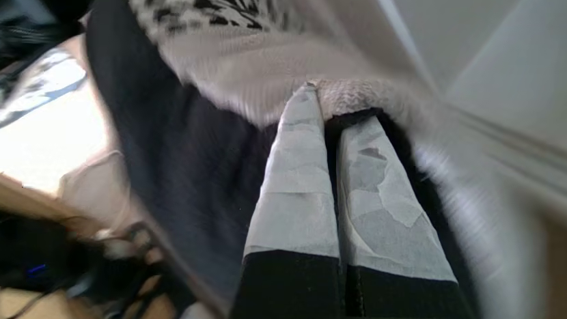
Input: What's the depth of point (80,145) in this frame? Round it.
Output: 219 cm
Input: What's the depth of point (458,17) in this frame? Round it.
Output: 87 cm
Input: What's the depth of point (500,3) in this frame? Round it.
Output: 92 cm
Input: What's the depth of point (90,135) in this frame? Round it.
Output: 215 cm
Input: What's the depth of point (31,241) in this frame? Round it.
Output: 64 cm
